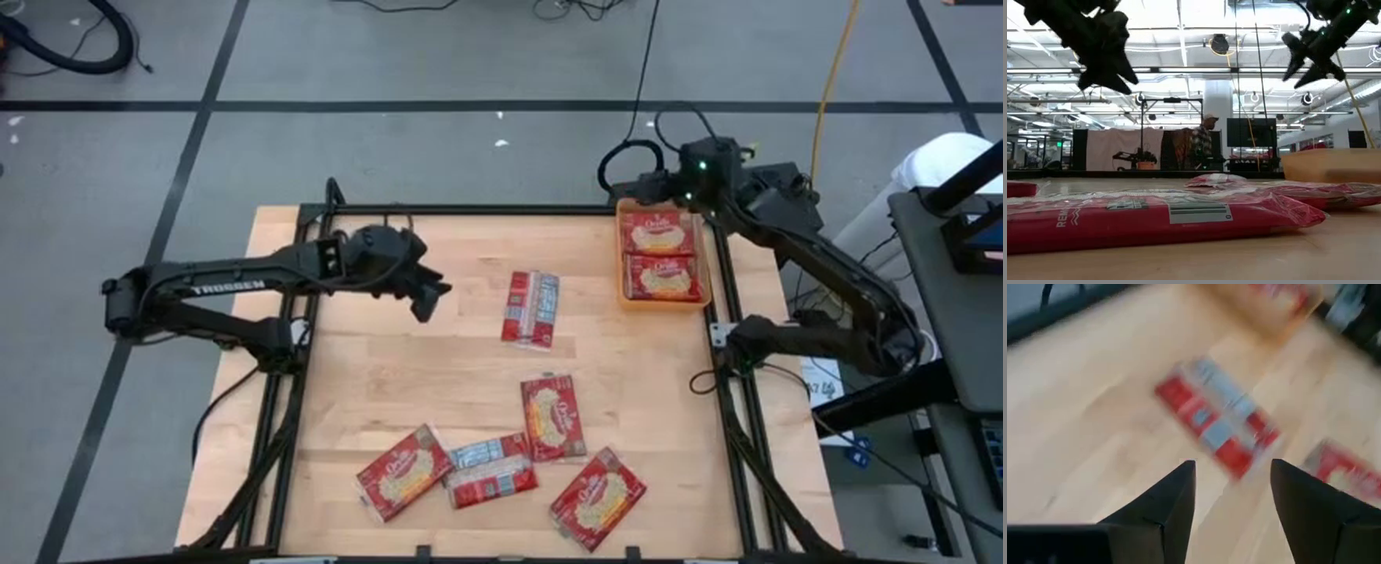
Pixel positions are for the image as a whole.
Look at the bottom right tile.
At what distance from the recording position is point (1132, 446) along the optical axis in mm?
297

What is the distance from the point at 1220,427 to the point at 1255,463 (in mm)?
68

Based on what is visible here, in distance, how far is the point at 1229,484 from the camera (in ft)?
1.013

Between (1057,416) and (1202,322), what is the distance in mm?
270

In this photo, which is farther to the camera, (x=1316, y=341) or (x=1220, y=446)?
(x=1316, y=341)

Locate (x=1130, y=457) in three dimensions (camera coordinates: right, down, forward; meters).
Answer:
(-0.071, 0.038, 0.291)

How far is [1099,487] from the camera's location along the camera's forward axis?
268 mm

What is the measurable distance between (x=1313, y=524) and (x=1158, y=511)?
42 millimetres

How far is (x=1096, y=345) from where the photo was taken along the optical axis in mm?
346

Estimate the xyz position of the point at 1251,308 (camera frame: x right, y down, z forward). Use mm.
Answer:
(99, -199, 427)

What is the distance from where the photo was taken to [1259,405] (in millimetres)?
381

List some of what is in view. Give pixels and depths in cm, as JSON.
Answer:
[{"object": "bag", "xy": [1216, 428], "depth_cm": 32.5}]

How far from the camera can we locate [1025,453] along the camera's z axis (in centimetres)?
26.4

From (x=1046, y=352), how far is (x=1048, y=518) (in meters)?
0.197

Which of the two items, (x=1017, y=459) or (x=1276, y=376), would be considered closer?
(x=1017, y=459)

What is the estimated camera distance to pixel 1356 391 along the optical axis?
46.8 centimetres

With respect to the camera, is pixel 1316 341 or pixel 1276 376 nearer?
pixel 1276 376

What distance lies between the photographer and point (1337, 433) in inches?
15.83
